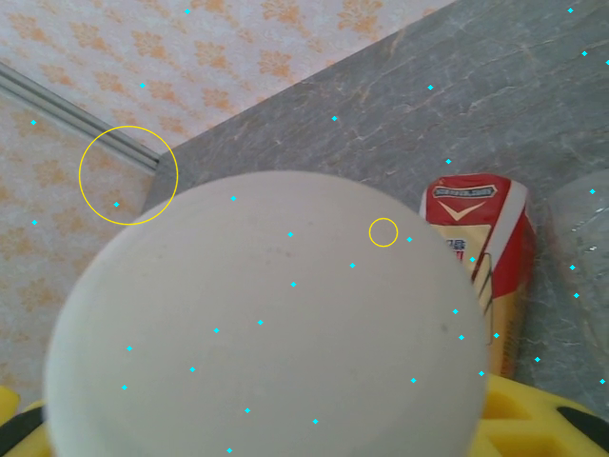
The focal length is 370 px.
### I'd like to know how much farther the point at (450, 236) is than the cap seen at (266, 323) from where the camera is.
172 mm

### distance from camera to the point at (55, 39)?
565 mm

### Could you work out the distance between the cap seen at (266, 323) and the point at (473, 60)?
379 mm

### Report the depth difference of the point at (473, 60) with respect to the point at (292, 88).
-195 mm

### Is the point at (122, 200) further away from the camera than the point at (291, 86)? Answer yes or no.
yes

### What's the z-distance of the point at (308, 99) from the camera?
505 mm

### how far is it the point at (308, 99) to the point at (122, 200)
497 mm

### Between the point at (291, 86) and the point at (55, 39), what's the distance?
371 mm

